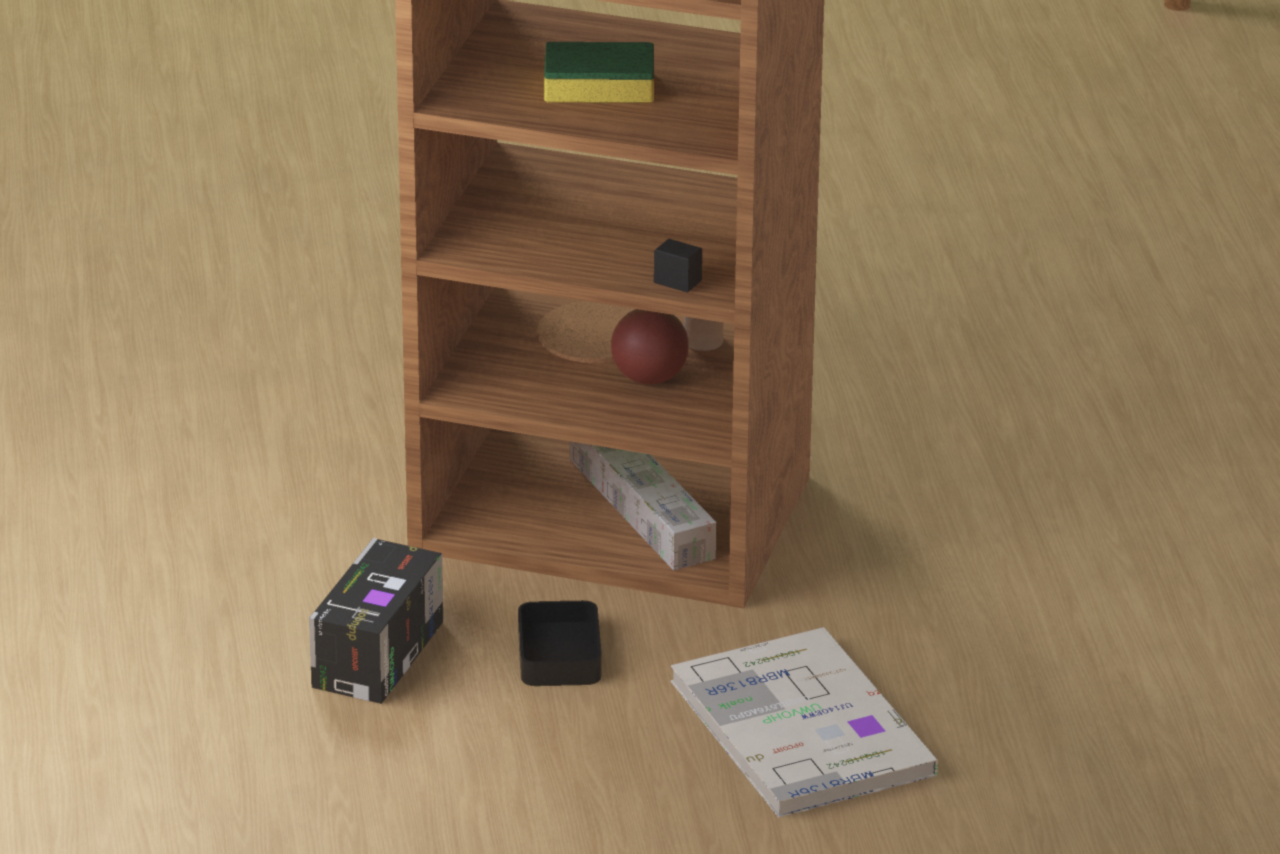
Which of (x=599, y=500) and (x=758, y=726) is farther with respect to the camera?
(x=599, y=500)

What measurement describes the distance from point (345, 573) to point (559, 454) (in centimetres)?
33.6

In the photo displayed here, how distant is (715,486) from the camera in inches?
163.12

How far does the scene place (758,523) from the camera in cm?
400.6

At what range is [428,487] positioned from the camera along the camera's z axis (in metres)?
4.06

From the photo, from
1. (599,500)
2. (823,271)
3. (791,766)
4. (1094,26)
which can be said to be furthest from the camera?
(1094,26)

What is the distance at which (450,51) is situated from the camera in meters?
3.92

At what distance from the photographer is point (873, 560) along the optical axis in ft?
13.35

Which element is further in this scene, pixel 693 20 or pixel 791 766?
pixel 693 20

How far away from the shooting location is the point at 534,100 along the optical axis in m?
3.87

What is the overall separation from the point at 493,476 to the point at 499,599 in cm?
17.6

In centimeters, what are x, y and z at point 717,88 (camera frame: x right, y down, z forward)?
(6.4, -28.0, 388.7)

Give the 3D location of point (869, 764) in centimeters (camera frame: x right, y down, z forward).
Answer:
(18.5, 27.2, 378.4)

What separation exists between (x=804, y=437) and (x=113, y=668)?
0.65m

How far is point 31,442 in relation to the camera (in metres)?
4.22

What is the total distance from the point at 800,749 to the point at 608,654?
223 millimetres

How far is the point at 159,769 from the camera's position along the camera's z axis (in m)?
3.80
